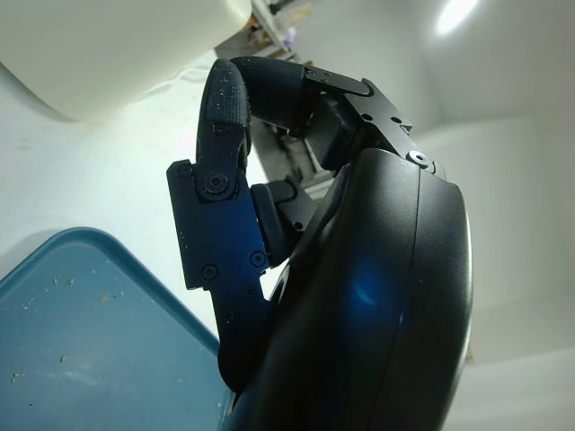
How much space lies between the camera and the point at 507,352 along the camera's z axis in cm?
276.2

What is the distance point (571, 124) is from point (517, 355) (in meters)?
2.274

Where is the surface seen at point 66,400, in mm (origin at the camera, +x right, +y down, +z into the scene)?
(-126, 110, 154)

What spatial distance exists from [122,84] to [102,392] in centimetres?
21.3

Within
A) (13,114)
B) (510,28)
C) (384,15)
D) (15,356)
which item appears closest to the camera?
(15,356)

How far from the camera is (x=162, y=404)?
20.8cm

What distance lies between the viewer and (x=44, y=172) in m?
0.188

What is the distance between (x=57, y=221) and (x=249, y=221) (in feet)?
0.603

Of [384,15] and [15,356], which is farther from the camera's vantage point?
[384,15]

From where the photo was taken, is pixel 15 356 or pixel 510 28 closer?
pixel 15 356

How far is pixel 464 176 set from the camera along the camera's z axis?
2.924 metres

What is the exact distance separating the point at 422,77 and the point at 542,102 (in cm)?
110.1

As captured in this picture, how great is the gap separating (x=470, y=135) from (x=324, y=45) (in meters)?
1.865

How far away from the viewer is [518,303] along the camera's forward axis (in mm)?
3031

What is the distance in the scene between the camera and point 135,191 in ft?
0.843

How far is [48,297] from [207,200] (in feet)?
0.532

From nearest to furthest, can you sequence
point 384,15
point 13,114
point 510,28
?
point 13,114
point 510,28
point 384,15

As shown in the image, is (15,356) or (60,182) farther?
(60,182)

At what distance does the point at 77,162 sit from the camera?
0.702 feet

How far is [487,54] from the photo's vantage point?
2.530 meters

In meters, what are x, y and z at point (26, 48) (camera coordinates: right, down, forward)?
(-0.167, -0.108, 0.172)

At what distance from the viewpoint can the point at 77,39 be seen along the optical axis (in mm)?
171

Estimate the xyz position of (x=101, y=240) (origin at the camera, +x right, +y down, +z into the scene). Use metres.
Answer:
(-0.134, 0.021, 0.202)
